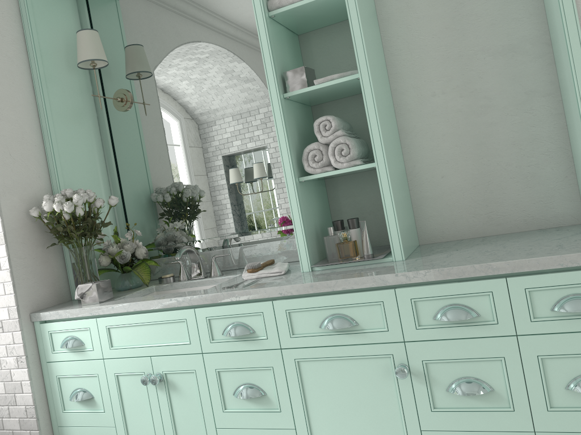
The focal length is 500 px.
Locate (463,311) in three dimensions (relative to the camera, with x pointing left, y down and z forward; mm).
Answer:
(-637, 424, 1852)

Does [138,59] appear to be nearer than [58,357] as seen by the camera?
No

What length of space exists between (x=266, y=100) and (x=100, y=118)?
1.22 m

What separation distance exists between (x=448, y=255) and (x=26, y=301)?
221 cm

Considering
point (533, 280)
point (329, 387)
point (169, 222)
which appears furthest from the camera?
point (169, 222)

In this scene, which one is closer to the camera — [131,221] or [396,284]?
[396,284]

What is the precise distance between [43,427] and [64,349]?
1.46 feet

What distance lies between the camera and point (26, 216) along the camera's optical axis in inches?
111

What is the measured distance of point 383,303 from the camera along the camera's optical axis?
1983mm

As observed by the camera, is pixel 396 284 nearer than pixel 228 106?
Yes

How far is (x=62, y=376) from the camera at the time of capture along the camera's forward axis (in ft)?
8.77

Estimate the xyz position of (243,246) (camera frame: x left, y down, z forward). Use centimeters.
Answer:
(28, 30, 301)

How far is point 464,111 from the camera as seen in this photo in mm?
2503

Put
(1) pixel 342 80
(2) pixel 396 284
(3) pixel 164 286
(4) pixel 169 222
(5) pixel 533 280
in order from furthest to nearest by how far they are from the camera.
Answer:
1. (4) pixel 169 222
2. (3) pixel 164 286
3. (1) pixel 342 80
4. (2) pixel 396 284
5. (5) pixel 533 280

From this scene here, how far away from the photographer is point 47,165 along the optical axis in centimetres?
301

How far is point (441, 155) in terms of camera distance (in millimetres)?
2558

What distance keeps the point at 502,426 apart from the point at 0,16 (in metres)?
3.25

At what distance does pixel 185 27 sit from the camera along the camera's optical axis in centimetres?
308

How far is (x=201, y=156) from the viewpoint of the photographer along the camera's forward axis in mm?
3094

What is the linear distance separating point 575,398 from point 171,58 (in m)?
2.72

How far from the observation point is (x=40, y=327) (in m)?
2.71

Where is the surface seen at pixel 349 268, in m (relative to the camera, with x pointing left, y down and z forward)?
(-0.27, 0.33, 2.29)

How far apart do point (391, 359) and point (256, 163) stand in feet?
4.63
